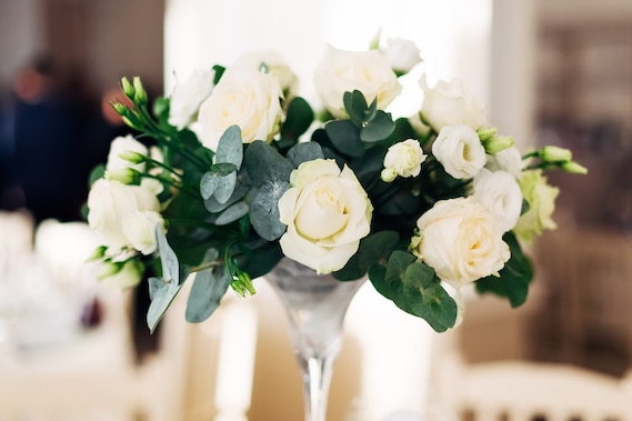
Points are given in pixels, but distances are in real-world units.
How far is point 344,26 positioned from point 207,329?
3.24 ft

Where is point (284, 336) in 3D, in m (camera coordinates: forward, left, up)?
(2.56, 0.10, -0.40)

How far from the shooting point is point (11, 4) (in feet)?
22.4

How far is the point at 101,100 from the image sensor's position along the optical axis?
6.46 m

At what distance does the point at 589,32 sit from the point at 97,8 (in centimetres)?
495

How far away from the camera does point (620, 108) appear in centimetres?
828

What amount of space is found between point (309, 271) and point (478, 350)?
196 centimetres

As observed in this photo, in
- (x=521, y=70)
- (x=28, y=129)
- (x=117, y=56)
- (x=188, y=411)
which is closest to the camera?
(x=188, y=411)

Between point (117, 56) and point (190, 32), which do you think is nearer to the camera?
point (190, 32)

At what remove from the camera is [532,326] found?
447 cm

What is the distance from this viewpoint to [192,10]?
274 cm

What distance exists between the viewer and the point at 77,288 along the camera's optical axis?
2849mm

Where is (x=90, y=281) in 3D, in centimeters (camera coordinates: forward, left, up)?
(288, 81, -26)

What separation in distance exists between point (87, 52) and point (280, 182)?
6.27 m

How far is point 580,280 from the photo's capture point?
12.1 feet

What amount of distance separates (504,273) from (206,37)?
1.92 m

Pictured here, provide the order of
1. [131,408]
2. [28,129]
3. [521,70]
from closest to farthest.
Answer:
[131,408]
[521,70]
[28,129]

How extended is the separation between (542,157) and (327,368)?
1.17ft

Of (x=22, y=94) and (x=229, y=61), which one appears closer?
(x=229, y=61)

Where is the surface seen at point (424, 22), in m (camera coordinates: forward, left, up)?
(2.38, -0.32, 0.55)

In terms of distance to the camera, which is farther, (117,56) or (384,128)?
(117,56)

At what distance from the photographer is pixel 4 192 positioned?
6.39 meters

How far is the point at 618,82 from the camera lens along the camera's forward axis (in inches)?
326
